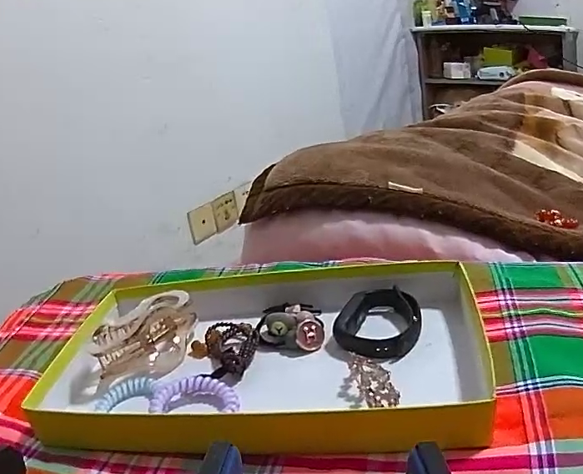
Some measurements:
Query: Which is farther out, the surface at (521, 55) or the surface at (433, 328)?
Result: the surface at (521, 55)
Query: Depth estimate for the surface at (565, 53), please.
Result: 203 cm
Query: Checking: how far is the surface at (297, 306) from my camera right now?
Result: 36 cm
Query: From this vantage point, how far off is the surface at (528, 140)?
Result: 76 cm
Query: Which one is farther, camera-wise: the surface at (2, 263) or the surface at (226, 206)?
Result: the surface at (226, 206)
